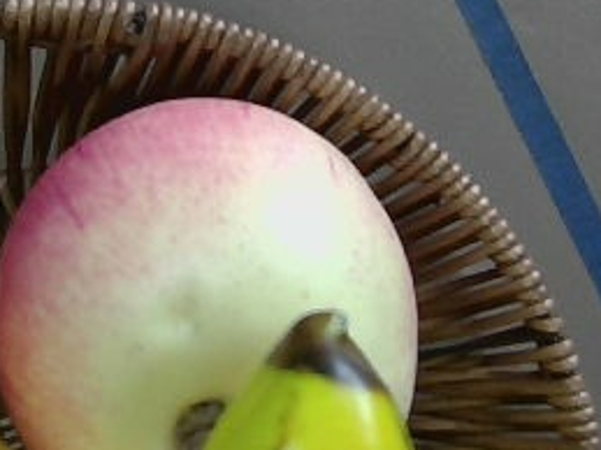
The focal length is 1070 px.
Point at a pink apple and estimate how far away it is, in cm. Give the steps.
Location: (200, 223)
Endpoints: (9, 411), (374, 198)
Apparent span = sqrt((374 - 9)^2 + (411 - 198)^2) = 423 px
Physical span: about 7.4 cm
Depth = focal length * physical span / apparent span = 1070 * 7.4 / 423 = 18.7 cm
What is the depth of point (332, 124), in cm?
22.5
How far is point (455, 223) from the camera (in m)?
0.229
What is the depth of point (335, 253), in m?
0.178
